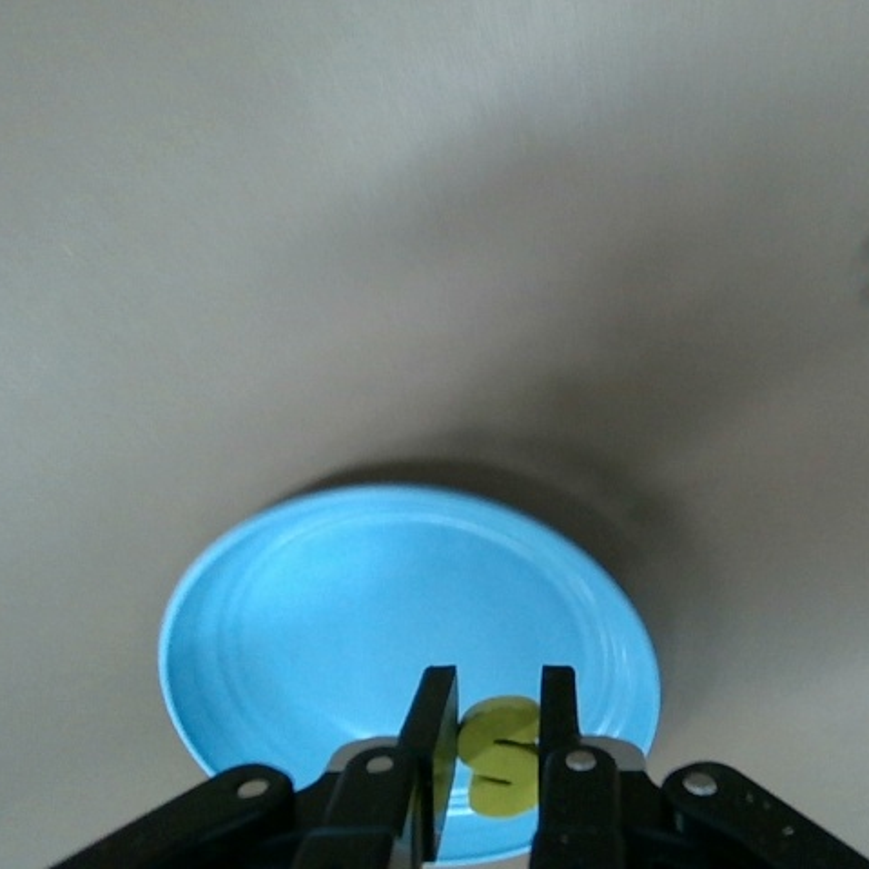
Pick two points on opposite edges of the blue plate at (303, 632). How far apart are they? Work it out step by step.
Physical span ≈ 17.9 cm
Opposite edges: (159, 654), (630, 604)
Span in pixels = sqrt((630 - 159)^2 + (654 - 604)^2) = 474 px
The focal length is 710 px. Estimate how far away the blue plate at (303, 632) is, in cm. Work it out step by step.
Depth = focal length * physical span / span in pixels = 710 * 17.9 / 474 = 26.8 cm
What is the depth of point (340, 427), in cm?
25.9
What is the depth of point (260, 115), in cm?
21.6
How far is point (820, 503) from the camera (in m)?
0.270
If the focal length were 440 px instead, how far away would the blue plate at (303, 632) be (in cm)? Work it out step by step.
Depth = focal length * physical span / span in pixels = 440 * 17.9 / 474 = 16.6 cm
